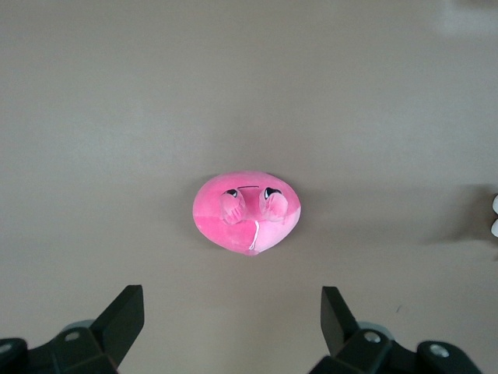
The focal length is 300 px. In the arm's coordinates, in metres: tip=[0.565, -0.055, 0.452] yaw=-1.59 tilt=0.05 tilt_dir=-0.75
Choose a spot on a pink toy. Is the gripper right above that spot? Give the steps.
Pink toy: at (246, 210)
Where the gripper would land: (238, 224)
Gap right in the image: about 0.012 m
Gap up in the image: about 0.015 m
Image right, in the arm's axes = (cos(yaw), sin(yaw)) = (cos(-1.59), sin(-1.59)) = (-0.019, -1.000)
Image up, in the arm's axes = (-sin(yaw), cos(yaw)) = (1.000, -0.019)
Move = gap right * image right + gap up * image up = 0.012 * (-0.019, -1.000) + 0.015 * (1.000, -0.019) = (0.015, -0.012) m
New position = tip + move = (0.565, -0.055) + (0.015, -0.012) = (0.580, -0.067) m
Distance to move = sqrt(0.015^2 + (-0.012)^2) = 0.019 m
Lined up (within 0.02 m)? 0.019 < 0.02, so yes
